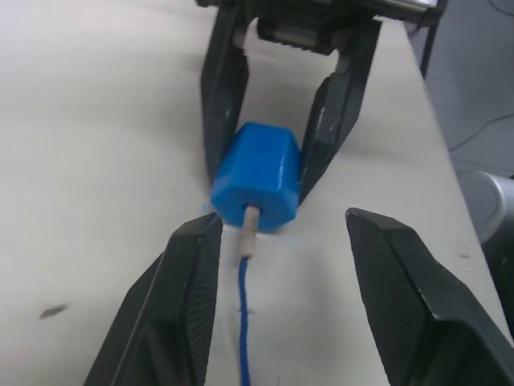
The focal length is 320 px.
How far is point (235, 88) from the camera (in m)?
0.123
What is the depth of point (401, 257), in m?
0.066
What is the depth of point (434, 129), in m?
0.179
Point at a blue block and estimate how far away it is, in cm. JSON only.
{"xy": [259, 169], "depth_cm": 11.2}
